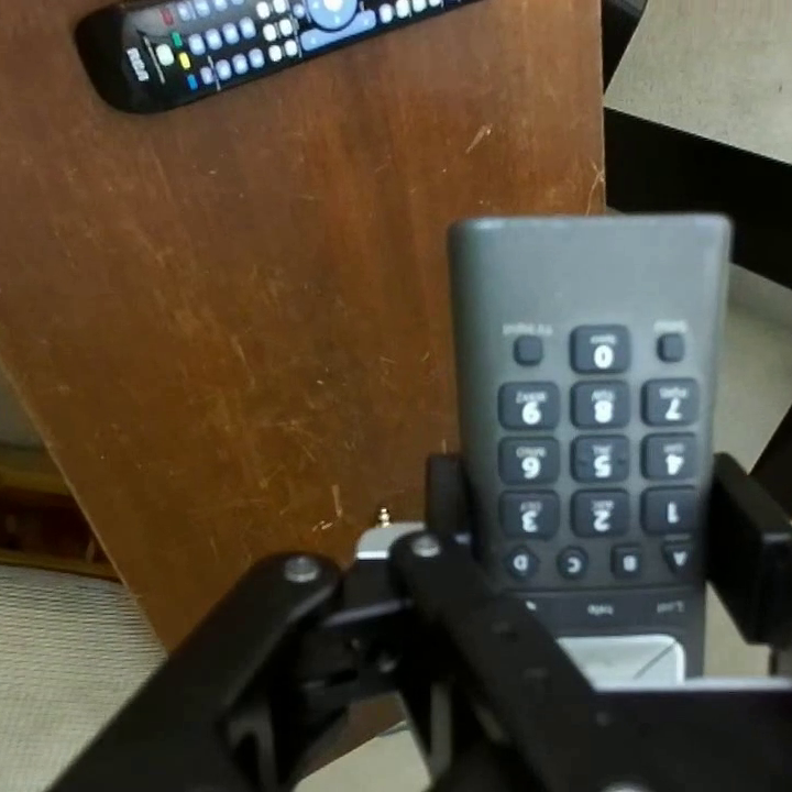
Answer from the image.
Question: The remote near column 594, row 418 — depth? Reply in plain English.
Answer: The depth of the remote near column 594, row 418 is 14.4 cm.

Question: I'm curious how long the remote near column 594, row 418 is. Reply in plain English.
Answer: The longest side of the remote near column 594, row 418 is approximately 8.0 cm.

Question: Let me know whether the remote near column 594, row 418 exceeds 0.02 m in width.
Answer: Yes

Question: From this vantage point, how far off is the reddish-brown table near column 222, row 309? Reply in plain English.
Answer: In this image, the depth of the reddish-brown table near column 222, row 309 is roughly 45.8 cm.

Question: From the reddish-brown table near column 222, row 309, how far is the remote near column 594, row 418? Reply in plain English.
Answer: A string stretched from the reddish-brown table near column 222, row 309 to the remote near column 594, row 418 would measure 35.2 cm.

